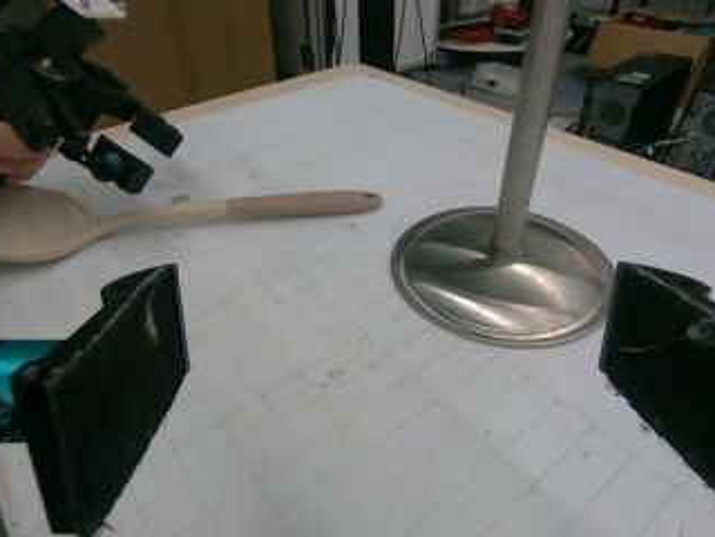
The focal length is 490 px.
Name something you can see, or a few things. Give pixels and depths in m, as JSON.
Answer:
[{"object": "spoon", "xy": [206, 213], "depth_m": 0.383}]

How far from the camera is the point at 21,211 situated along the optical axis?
35.7 centimetres

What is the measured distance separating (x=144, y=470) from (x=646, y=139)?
190.0 cm

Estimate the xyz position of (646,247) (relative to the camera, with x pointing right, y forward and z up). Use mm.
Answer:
(205, 350, 15)

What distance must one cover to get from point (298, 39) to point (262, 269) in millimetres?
2287

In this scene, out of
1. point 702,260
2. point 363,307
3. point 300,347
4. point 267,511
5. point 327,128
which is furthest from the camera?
point 327,128

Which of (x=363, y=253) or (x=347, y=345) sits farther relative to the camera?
(x=363, y=253)

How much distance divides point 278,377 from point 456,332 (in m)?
0.106

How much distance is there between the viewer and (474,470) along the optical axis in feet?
0.721

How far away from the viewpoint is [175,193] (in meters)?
0.428

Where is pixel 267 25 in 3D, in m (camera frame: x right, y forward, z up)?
(-0.373, 1.971, 0.995)

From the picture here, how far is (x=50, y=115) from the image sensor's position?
308 mm

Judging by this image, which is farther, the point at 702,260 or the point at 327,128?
the point at 327,128

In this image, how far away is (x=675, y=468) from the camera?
0.717ft

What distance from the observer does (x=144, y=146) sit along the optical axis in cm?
51.6

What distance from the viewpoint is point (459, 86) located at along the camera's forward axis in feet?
8.453

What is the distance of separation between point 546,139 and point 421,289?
10.88 inches

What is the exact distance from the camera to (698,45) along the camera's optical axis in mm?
2073
